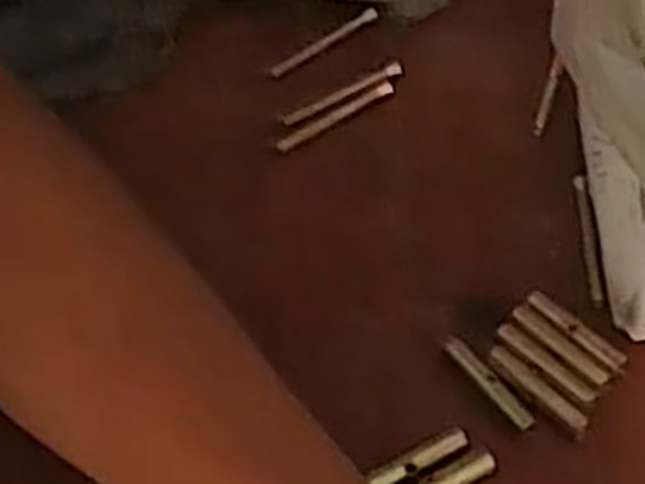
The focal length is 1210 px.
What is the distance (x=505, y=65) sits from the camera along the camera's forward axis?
1.428 ft

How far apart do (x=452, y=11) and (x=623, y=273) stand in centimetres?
14.2

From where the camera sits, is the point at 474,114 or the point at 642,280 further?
the point at 474,114

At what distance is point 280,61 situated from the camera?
43.5cm

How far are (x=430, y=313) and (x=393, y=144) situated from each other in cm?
7.2

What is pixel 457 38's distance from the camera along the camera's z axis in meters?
0.45

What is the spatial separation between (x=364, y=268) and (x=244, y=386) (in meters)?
0.08

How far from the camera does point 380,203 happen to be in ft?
1.33

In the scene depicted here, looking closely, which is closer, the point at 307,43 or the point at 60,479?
the point at 60,479

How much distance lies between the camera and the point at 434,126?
0.42 metres

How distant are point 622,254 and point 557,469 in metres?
0.07

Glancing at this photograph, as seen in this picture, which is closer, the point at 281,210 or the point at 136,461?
the point at 136,461

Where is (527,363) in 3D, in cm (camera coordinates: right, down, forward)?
(6.1, 3.6, 35.9)

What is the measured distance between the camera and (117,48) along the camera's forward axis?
1.479ft

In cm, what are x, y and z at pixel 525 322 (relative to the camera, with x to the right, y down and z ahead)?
(6.2, 2.4, 36.6)

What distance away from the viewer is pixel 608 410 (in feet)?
1.15

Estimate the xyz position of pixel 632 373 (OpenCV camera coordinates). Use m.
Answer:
(0.092, 0.039, 0.357)

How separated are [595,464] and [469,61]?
16.1cm

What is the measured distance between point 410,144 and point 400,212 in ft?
0.10

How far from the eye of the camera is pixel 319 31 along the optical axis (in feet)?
1.45

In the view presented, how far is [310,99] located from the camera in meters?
0.42
